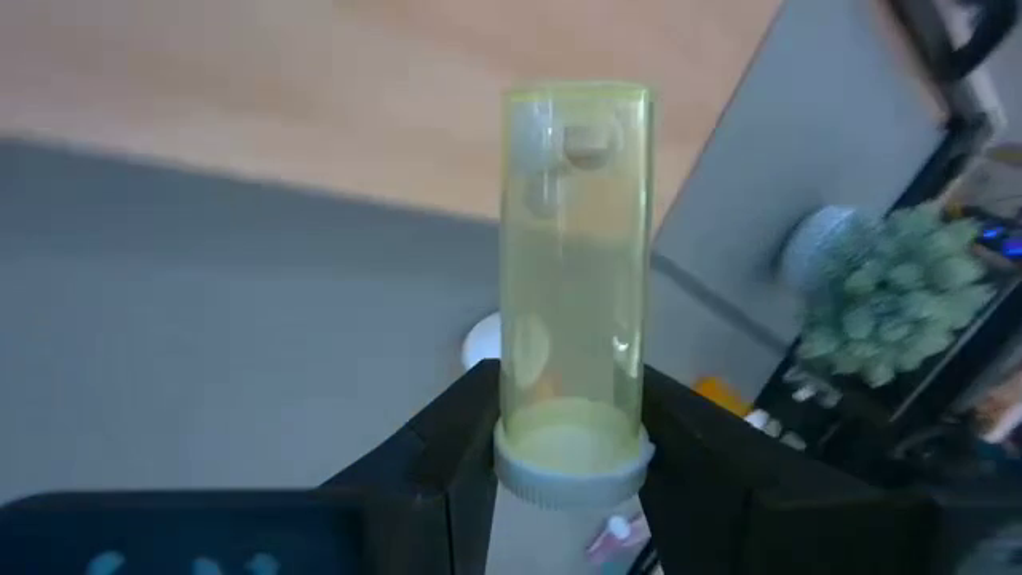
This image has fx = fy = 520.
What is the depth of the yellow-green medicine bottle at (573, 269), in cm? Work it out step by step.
True size ~ 6.0 cm
Edge pixels: (572, 505), (575, 83)
Size in the image = sqrt((575 - 572)**2 + (505 - 83)**2) = 422 px
Depth = focal length * true size / size in the image = 520 * 6.0 / 422 = 7.4 cm
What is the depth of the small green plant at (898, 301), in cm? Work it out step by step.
True size ~ 14.8 cm
Edge pixels: (867, 382), (936, 207)
Size in the image = sqrt((936 - 867)**2 + (382 - 207)**2) = 188 px
Depth = focal length * true size / size in the image = 520 * 14.8 / 188 = 40.9 cm
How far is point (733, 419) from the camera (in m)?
0.077
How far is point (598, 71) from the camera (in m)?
0.200
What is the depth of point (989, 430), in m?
0.803
